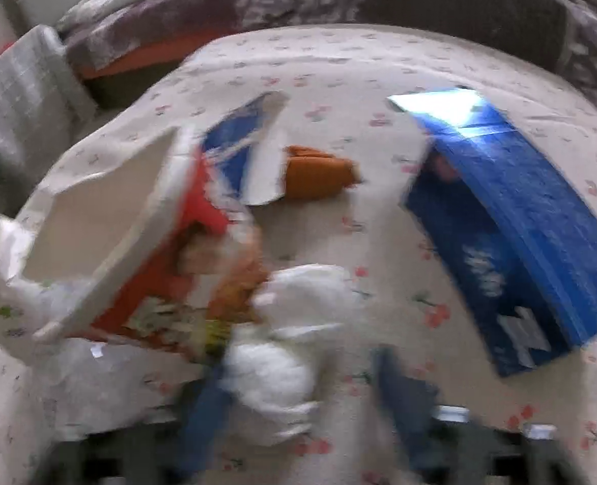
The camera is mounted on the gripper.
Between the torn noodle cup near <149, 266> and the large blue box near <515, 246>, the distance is 114mm.
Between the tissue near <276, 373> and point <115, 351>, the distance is 101mm.
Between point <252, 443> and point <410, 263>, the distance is 101mm.
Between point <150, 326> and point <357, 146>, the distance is 146mm.
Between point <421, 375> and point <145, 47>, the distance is 803mm.
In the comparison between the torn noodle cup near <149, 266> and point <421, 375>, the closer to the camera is the torn noodle cup near <149, 266>.
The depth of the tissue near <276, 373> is 91mm.
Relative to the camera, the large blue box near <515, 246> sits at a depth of 90mm.
